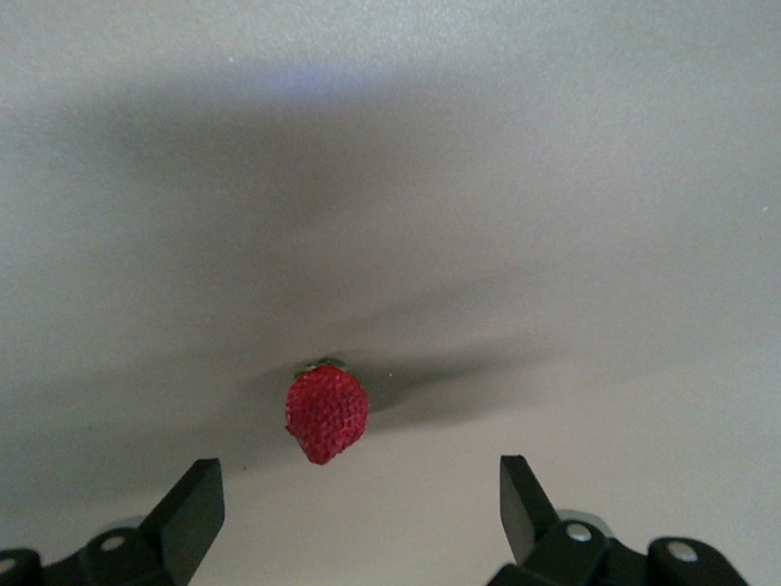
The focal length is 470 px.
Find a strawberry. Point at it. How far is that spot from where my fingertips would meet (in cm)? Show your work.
Where the fingertips would meet: at (362, 466), depth ≈ 16.4 cm
Strawberry: at (326, 405), depth ≈ 16.6 cm
Forward = object depth − fingertip depth = 16.6 − 16.4 = 0.2 cm
Right of the fingertips ≈ -1.3 cm
Down from the fingertips ≈ -2.1 cm
Total distance = √(forward² + right² + down²) = √(0.2² + (-1.3)² + (-2.1)²) = 2.5 cm
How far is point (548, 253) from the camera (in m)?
0.170
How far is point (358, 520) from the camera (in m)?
0.224
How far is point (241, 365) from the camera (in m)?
0.180
